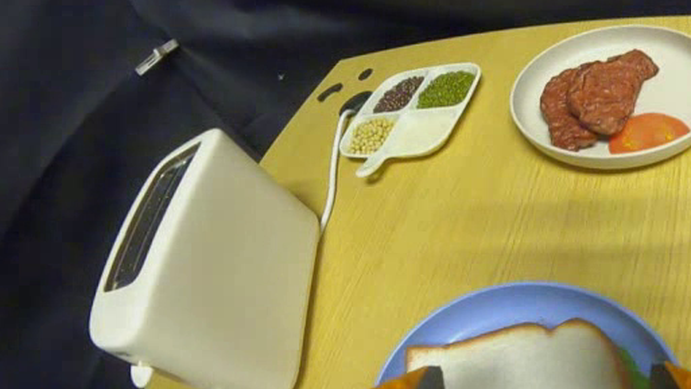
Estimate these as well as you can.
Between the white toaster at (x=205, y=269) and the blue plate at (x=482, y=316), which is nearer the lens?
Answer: The blue plate.
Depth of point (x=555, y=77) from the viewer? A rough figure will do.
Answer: 377 millimetres.
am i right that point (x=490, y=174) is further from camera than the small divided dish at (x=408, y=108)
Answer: No.
